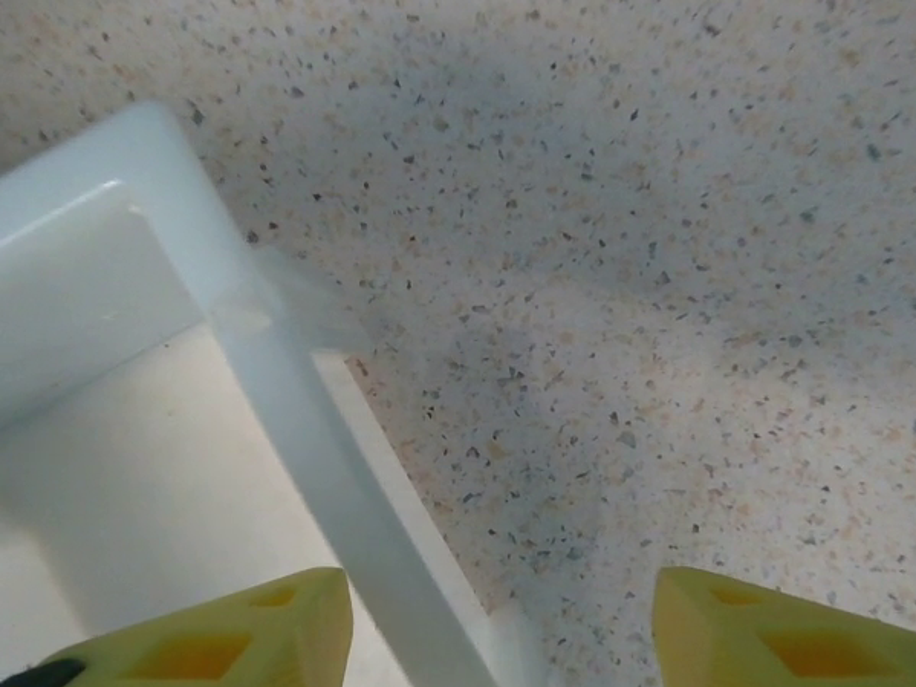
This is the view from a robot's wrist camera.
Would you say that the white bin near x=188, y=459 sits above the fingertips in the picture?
Yes.
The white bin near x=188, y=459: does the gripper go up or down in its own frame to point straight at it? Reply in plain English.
In the gripper's frame, the vertical direction toward the white bin near x=188, y=459 is down.
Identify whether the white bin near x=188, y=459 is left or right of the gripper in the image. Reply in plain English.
Aligning the TCP with the white bin near x=188, y=459 requires a shift to the left.
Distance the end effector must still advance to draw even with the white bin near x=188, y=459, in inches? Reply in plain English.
Projected onto the approach axis, the distance from the fingertips to the white bin near x=188, y=459 comes to 2.7 in.
